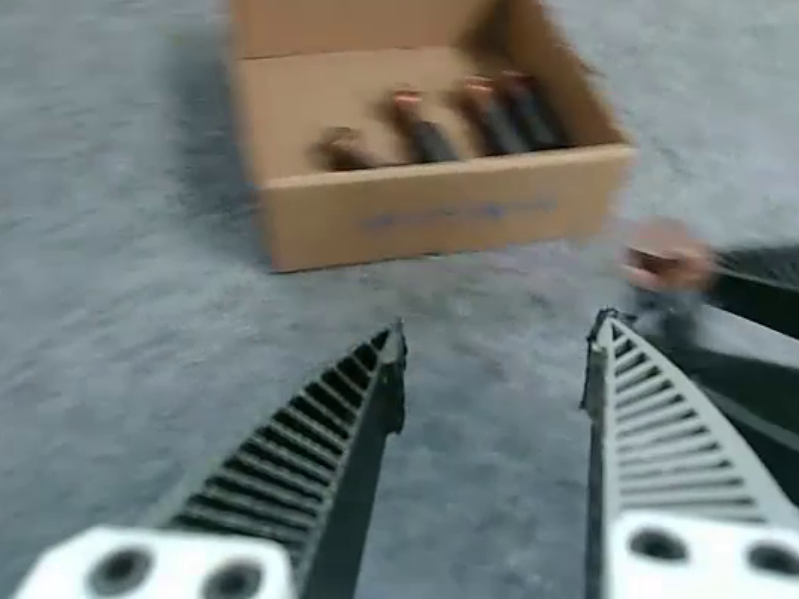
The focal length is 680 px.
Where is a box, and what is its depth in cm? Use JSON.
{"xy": [418, 216], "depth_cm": 27.3}
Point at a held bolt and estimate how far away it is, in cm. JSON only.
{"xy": [660, 261], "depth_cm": 15.7}
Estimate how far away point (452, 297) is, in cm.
28.4
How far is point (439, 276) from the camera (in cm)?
29.0
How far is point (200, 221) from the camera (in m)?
0.29
